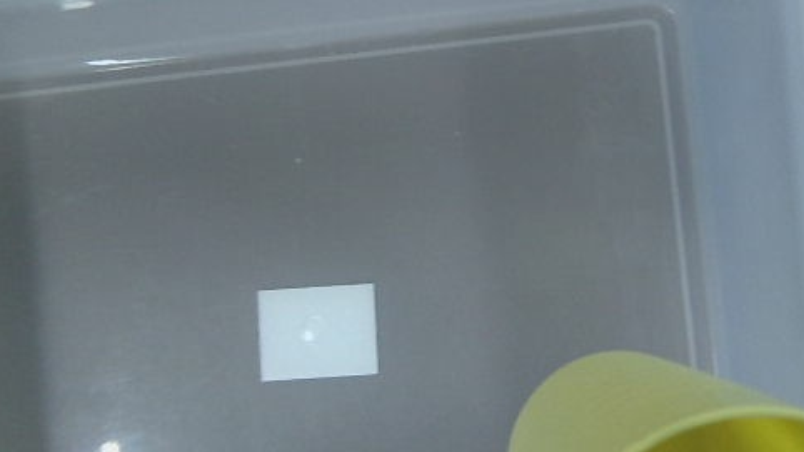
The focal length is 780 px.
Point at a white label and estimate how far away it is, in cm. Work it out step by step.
Position in the image: (317, 334)
Edges: (260, 336), (376, 329)
Size in the image = sqrt((376 - 260)^2 + (336 - 329)^2) = 116 px
Physical size: about 4.5 cm
Depth = focal length * physical size / size in the image = 780 * 4.5 / 116 = 30.3 cm
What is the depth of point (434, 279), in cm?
29.9
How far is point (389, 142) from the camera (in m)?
0.300
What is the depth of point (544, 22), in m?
0.299
